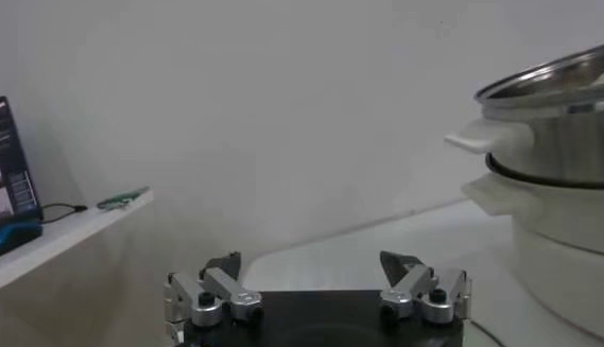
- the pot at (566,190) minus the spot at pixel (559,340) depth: -4.5 centimetres
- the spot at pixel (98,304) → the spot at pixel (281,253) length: 51.1 centimetres
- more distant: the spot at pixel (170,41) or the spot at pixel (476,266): The spot at pixel (170,41)
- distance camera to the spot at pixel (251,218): 73.6 centimetres
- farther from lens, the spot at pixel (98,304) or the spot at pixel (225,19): The spot at pixel (98,304)
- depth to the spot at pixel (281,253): 69.4 centimetres
